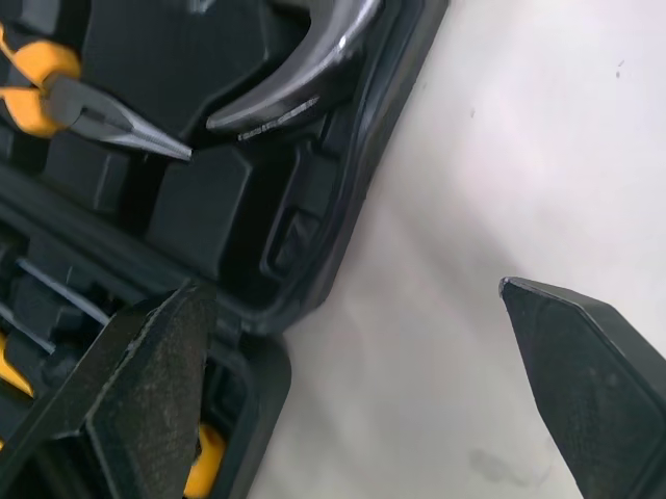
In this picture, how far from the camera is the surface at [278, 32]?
approx. 109 mm
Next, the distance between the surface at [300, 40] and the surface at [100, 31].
approx. 73 mm
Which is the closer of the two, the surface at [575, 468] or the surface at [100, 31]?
the surface at [575, 468]
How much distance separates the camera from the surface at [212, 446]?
approx. 131 mm
